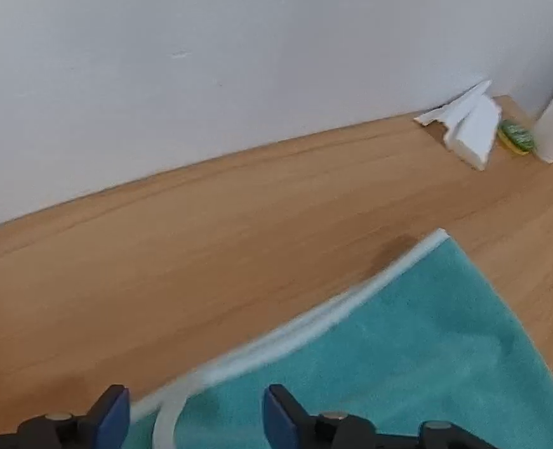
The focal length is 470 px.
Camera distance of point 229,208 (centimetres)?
27.5 cm
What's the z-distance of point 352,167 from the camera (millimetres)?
336 mm
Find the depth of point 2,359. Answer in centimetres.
18.1 cm
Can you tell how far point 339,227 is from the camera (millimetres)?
293 mm
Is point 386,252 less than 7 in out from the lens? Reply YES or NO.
NO
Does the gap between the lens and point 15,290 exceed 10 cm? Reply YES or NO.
YES
